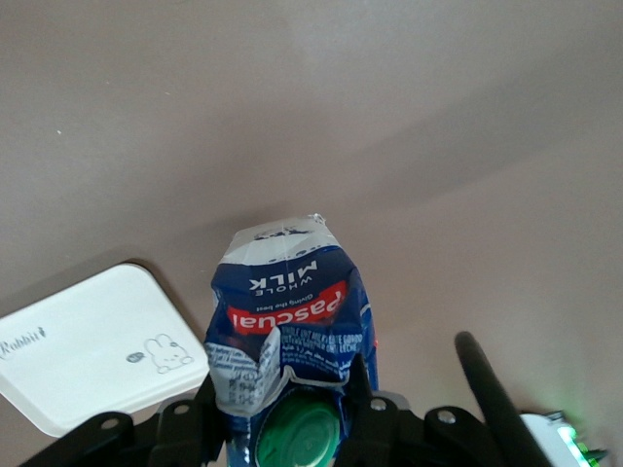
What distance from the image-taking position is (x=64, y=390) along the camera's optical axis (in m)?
0.564

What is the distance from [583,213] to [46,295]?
724mm

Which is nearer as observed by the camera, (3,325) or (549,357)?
(3,325)

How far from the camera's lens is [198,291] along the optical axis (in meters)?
0.512

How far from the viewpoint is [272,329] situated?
12.1cm

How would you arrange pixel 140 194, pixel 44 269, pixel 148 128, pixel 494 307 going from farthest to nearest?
pixel 494 307, pixel 44 269, pixel 140 194, pixel 148 128

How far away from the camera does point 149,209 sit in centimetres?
46.5

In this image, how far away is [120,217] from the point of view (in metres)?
0.468

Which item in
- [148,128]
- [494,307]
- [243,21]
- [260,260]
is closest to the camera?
[260,260]

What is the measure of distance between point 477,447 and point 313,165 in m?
0.385

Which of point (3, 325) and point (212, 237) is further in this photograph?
point (3, 325)

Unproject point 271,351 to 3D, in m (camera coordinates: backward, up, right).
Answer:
(-0.117, -0.036, -0.013)

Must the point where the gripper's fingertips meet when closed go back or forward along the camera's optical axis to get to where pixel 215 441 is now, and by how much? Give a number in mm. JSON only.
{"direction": "back", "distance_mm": 40}

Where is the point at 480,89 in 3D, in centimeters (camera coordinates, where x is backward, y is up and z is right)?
(-42.3, 16.4, 18.8)

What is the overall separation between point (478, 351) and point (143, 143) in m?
0.402

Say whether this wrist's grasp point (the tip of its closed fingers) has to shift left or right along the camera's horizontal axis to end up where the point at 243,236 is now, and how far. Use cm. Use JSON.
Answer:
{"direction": "left", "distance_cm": 2.3}

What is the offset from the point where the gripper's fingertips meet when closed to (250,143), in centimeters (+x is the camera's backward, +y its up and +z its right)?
(-27.4, 16.6, -6.3)

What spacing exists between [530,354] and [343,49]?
52.2 cm

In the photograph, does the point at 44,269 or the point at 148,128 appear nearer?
the point at 148,128

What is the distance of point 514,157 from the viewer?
0.455 meters

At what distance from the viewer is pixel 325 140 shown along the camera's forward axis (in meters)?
0.440

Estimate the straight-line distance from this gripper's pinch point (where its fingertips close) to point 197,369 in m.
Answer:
0.449

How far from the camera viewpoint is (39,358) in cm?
53.9

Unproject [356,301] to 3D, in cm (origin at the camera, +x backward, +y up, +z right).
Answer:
(-13.1, -2.3, 1.5)

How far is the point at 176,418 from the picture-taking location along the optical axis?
0.110 m

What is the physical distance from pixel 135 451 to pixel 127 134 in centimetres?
40.4

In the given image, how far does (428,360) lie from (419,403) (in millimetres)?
89
